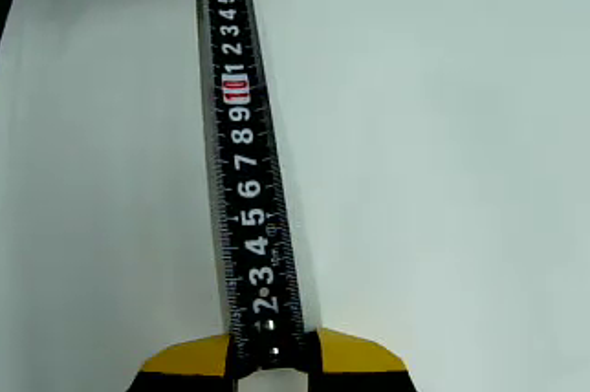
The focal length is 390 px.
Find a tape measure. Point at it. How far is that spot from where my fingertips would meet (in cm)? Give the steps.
Where the fingertips would meet: pixel (284, 319), depth ≈ 12.5 cm
Tape measure: pixel (251, 224), depth ≈ 12.2 cm
Forward = object depth - fingertip depth = 12.2 - 12.5 = -0.3 cm
Right of the fingertips ≈ -1.1 cm
Down from the fingertips ≈ -3.6 cm
Total distance = √(forward² + right² + down²) = √((-0.3)² + (-1.1)² + (-3.6)²) = 3.8 cm
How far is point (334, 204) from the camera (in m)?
0.14
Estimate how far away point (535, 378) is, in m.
0.11
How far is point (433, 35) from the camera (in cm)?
16.6
